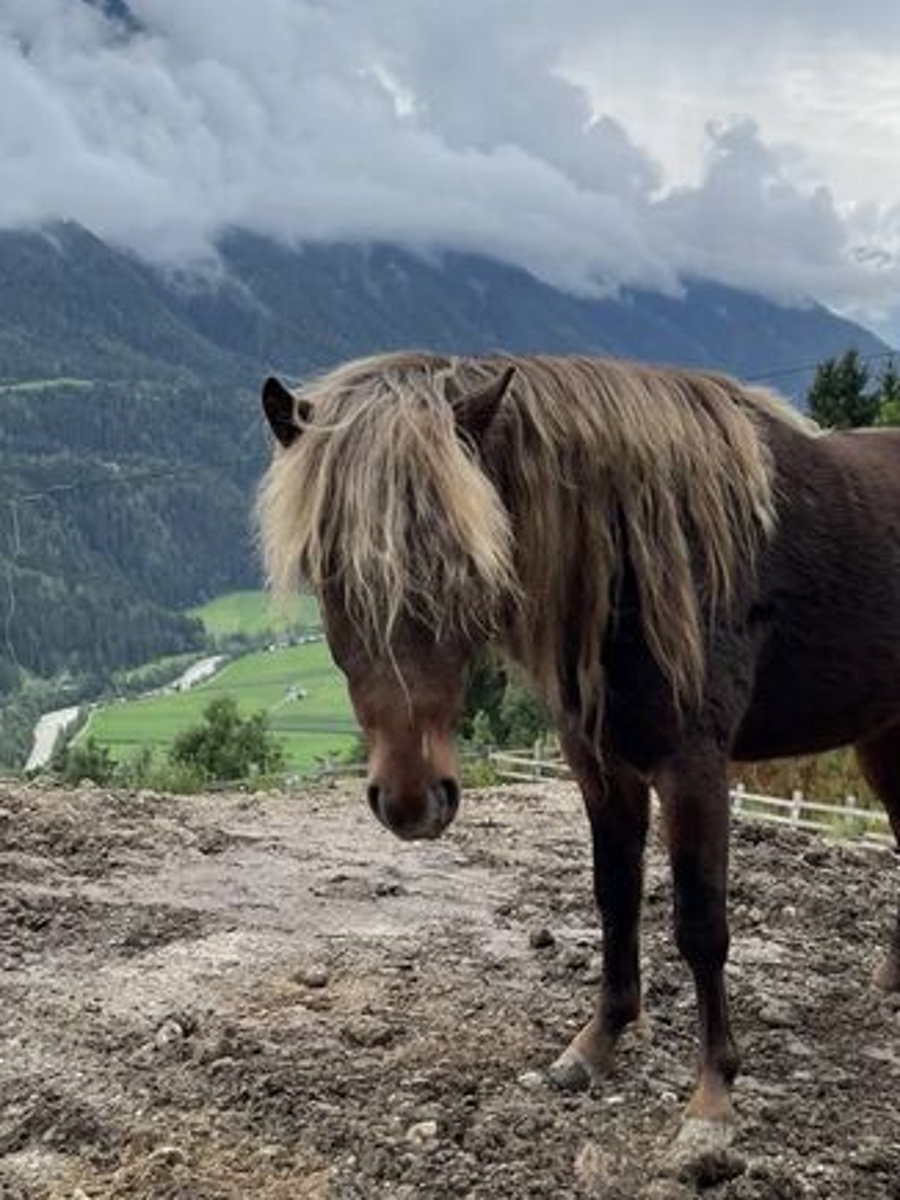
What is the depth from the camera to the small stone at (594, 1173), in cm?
340.2
